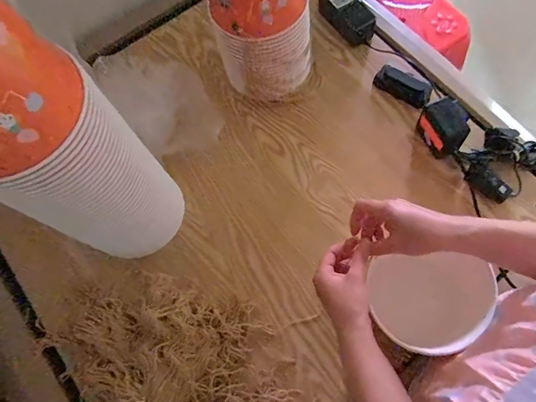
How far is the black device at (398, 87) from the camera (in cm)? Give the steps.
Opposite edges: (375, 74), (429, 100)
Actual size ≈ 11.3 cm
Size in pixels = √((429 − 375)² + (100 − 74)²) = 60 px
Focal length ≈ 380 px
Distance from the camera = focal length × actual size ÷ size in pixels = 380 × 11.3 ÷ 60 = 71.6 cm
